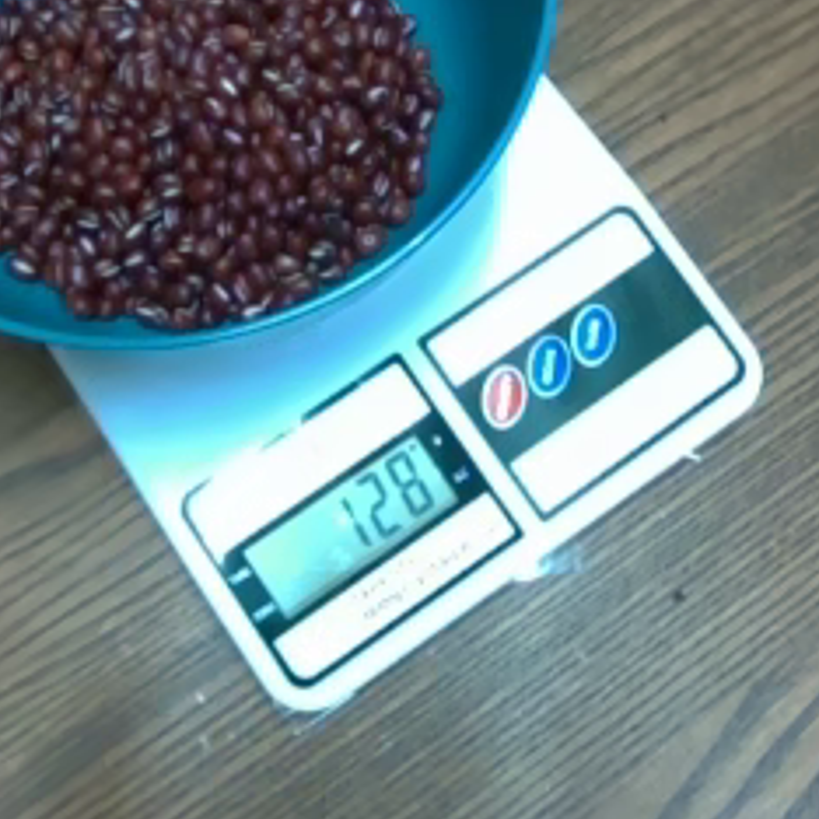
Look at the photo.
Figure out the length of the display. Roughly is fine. 0.05 m
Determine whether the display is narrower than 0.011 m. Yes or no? No
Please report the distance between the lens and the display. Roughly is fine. 0.29 m
